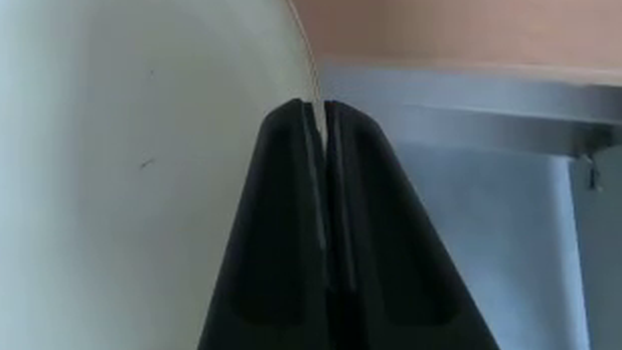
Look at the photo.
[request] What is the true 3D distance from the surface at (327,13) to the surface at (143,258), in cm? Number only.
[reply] 10.1
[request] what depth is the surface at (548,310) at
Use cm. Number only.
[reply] 94.0
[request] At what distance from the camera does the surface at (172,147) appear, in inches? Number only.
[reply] 6.5
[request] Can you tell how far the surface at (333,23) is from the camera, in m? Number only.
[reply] 0.214
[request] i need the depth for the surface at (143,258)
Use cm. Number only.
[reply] 16.6
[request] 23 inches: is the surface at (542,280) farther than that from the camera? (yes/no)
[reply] yes
